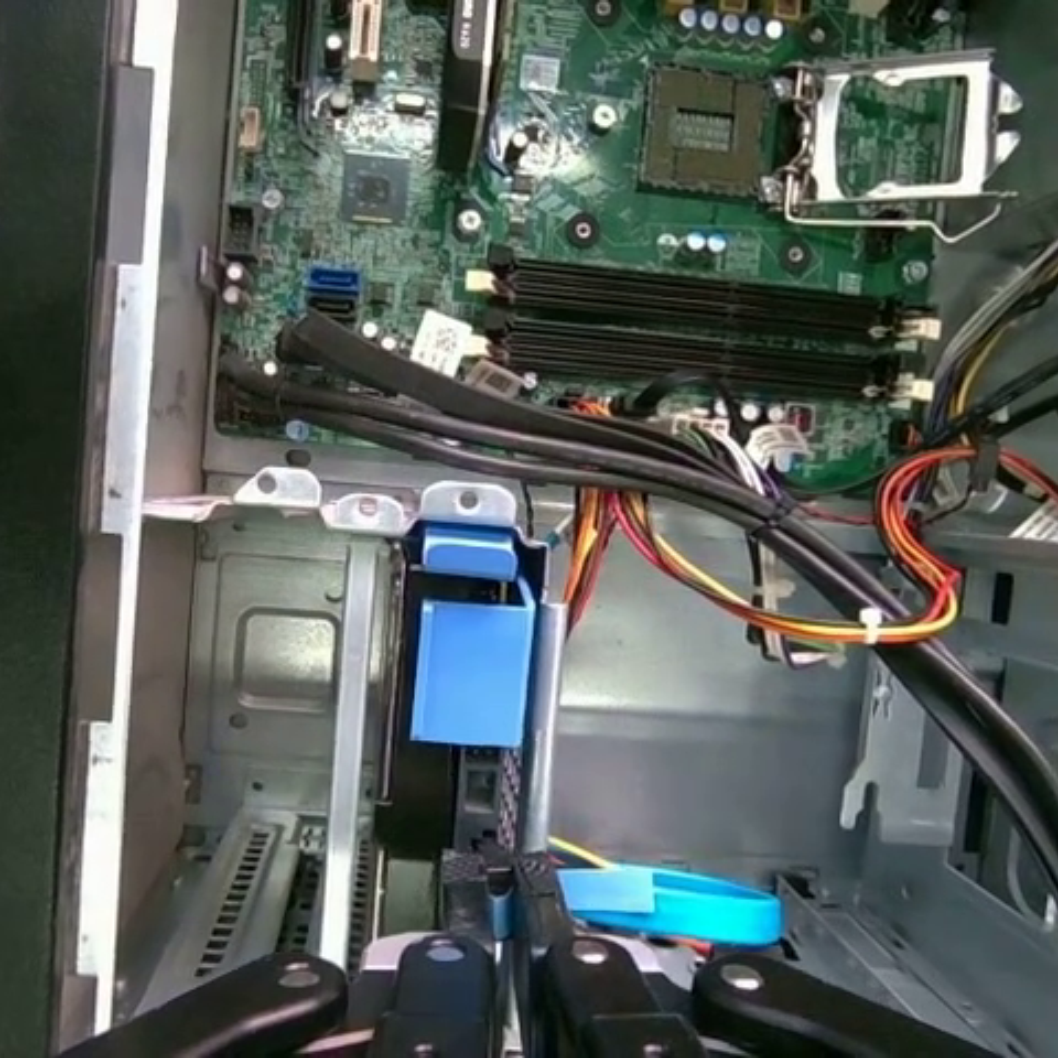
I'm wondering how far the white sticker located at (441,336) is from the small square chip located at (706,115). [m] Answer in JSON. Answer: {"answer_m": 0.148}
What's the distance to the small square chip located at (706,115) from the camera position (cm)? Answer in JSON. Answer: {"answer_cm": 29.7}
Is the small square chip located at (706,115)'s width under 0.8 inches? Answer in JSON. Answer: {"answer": false}
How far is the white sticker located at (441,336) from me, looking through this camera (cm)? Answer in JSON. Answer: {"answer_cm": 22.6}
